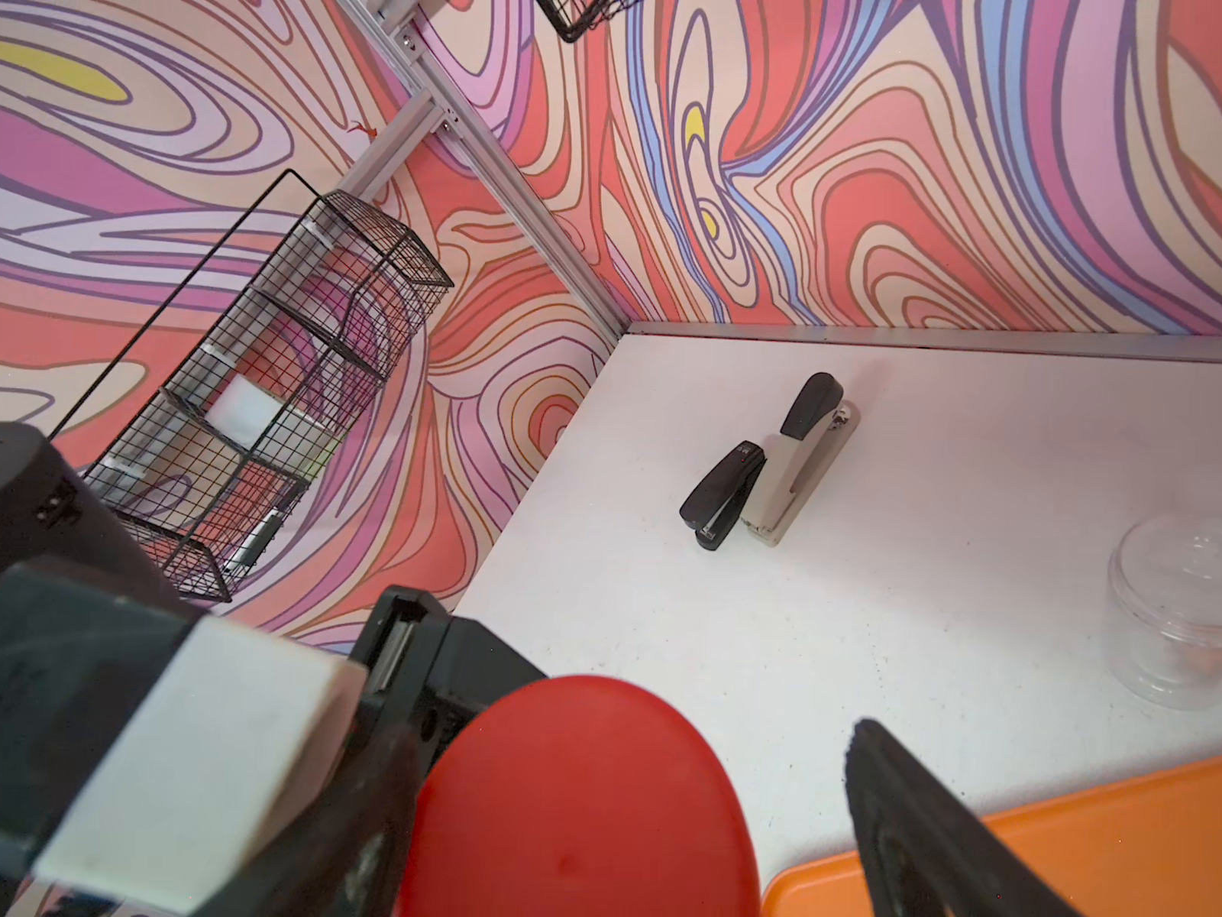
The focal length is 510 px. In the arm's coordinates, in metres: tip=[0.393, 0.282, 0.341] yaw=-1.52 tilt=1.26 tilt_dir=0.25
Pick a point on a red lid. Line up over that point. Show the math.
Red lid: at (580, 792)
Spot straight below the gripper: (650, 755)
Error right in the picture ≈ -0.010 m
Error up in the picture ≈ -0.005 m
Picture right, in the arm's axes = (cos(yaw), sin(yaw)) = (cos(-1.52), sin(-1.52)) = (0.051, -0.999)
Picture up, in the arm's axes = (-sin(yaw), cos(yaw)) = (0.999, 0.051)
Move = error right * picture right + error up * picture up = -0.010 * (0.051, -0.999) + (-0.005) * (0.999, 0.051) = (-0.006, 0.010) m
Goal = tip + move = (0.393, 0.282) + (-0.006, 0.010) = (0.387, 0.292) m
Length of the move = sqrt((-0.006)^2 + 0.010^2) = 0.012 m
Already lined up (within 0.02 m)? 0.012 < 0.02, so yes
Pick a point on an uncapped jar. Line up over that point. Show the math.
Uncapped jar: at (1198, 613)
Spot straight below the gripper: (650, 755)
Error right in the picture ≈ 0.151 m
Error up in the picture ≈ 0.077 m
Picture right, in the arm's axes = (cos(yaw), sin(yaw)) = (cos(-1.52), sin(-1.52)) = (0.051, -0.999)
Picture up, in the arm's axes = (-sin(yaw), cos(yaw)) = (0.999, 0.051)
Move = error right * picture right + error up * picture up = 0.151 * (0.051, -0.999) + 0.077 * (0.999, 0.051) = (0.085, -0.147) m
Goal = tip + move = (0.393, 0.282) + (0.085, -0.147) = (0.478, 0.135) m
Length of the move = sqrt(0.085^2 + (-0.147)^2) = 0.170 m
Already lined up (within 0.02 m)? 0.170 >= 0.02, so no
